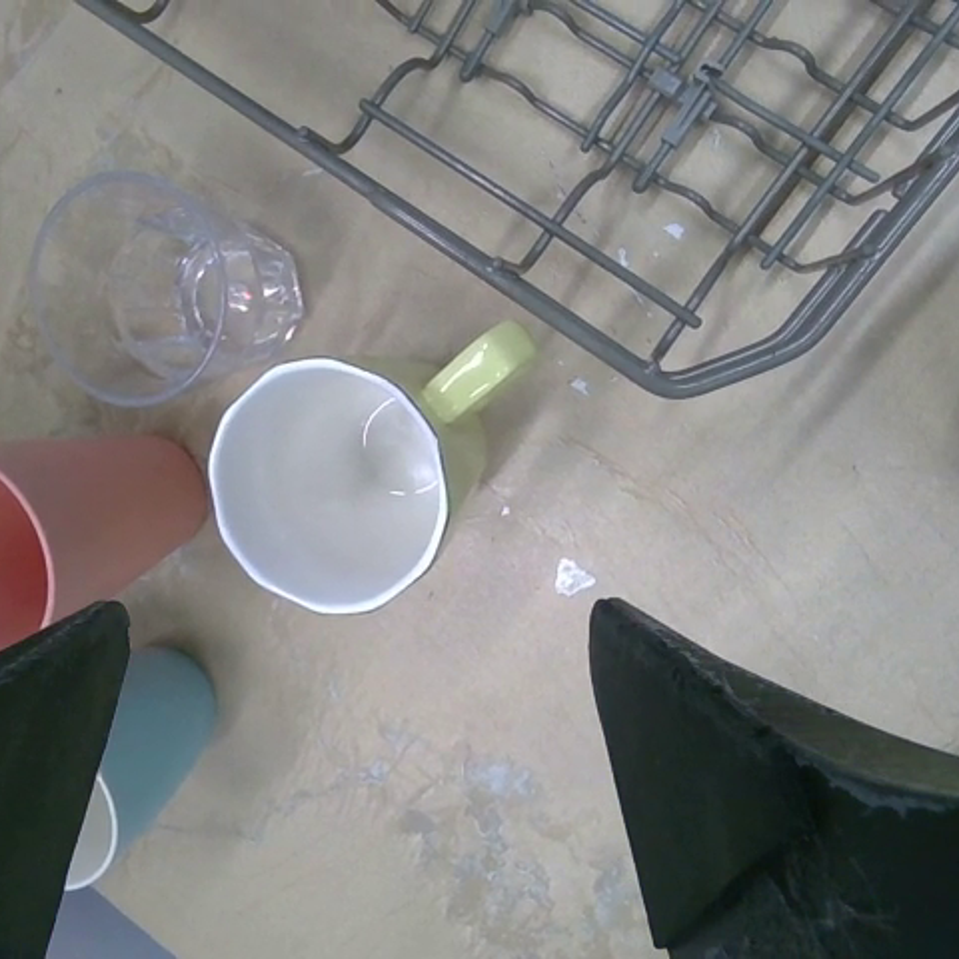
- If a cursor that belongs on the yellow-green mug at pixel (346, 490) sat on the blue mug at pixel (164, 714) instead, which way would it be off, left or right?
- Left.
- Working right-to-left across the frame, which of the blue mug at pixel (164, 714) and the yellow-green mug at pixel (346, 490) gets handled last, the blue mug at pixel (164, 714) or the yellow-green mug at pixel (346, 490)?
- The blue mug.
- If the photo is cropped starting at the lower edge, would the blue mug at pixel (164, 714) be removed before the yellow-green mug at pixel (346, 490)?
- Yes.
